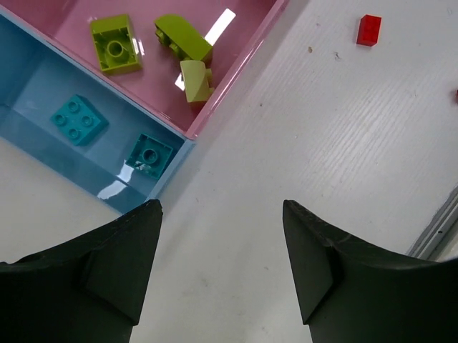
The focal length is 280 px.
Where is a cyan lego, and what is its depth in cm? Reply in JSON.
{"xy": [79, 121], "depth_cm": 24.0}
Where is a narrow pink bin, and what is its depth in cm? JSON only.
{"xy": [240, 23], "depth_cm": 25.7}
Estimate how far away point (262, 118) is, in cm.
27.1
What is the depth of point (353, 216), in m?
0.286
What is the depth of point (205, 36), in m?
0.257
